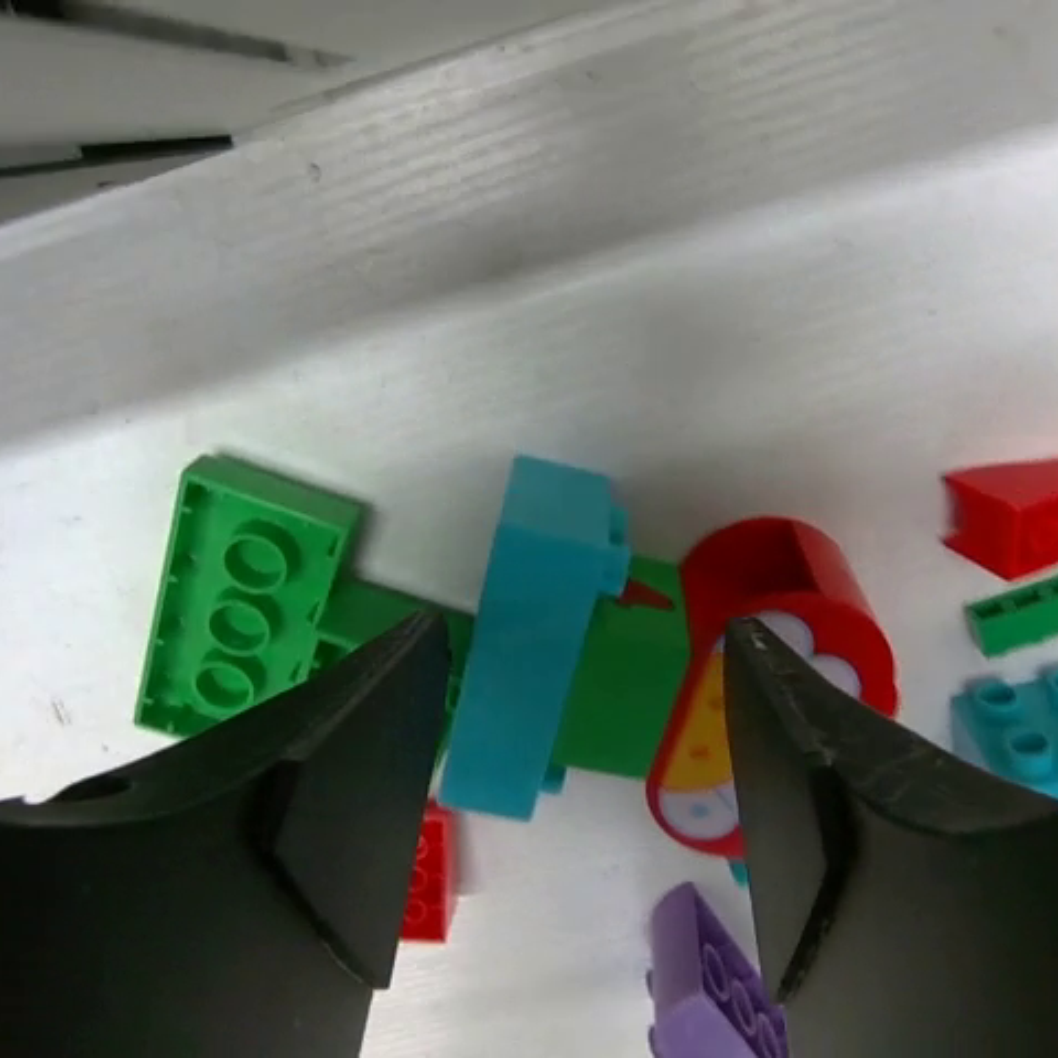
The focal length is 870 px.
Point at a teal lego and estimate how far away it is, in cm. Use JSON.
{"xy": [556, 549], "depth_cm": 14.4}
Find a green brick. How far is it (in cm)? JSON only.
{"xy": [1017, 618], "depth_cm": 18.0}
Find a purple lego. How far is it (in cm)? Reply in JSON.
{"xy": [713, 1012], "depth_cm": 20.0}
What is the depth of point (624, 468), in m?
0.171
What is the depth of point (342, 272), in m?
0.154
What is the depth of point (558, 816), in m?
0.213
